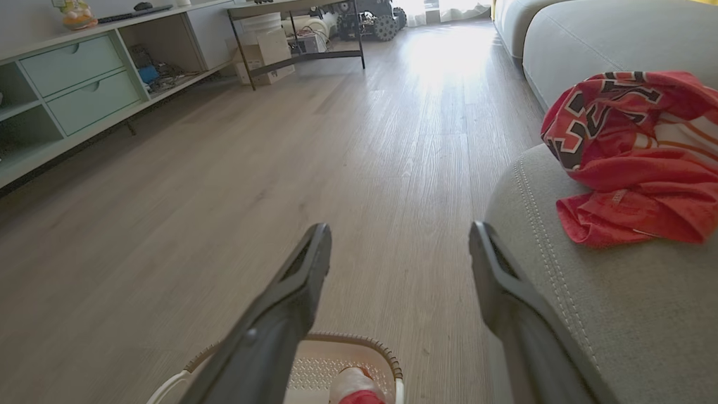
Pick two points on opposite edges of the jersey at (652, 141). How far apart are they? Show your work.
Real size ≈ 13.3 cm
Edge pixels: (649, 72), (658, 238)
Size in pixels = sqrt((658 - 649)^2 + (238 - 72)^2) = 166 px
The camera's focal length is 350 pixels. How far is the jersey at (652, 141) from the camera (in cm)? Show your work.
Distance from the camera = focal length * real size / size in pixels = 350 * 13.3 / 166 = 28.0 cm
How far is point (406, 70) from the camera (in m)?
2.259
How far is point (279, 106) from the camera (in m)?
1.952
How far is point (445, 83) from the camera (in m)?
1.908
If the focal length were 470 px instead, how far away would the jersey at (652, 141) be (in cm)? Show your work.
Distance from the camera = focal length * real size / size in pixels = 470 * 13.3 / 166 = 37.7 cm
